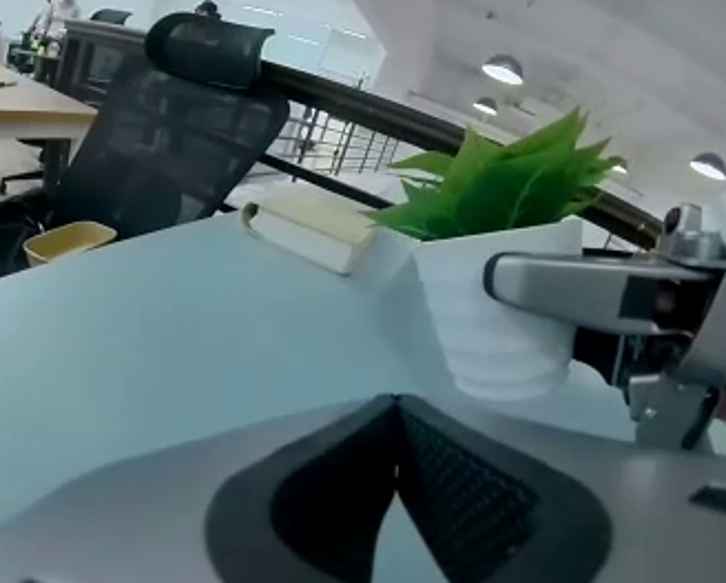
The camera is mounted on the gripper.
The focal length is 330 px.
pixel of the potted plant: (472, 304)
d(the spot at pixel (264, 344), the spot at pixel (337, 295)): 123mm
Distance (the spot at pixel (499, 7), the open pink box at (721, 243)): can't see any open pink box
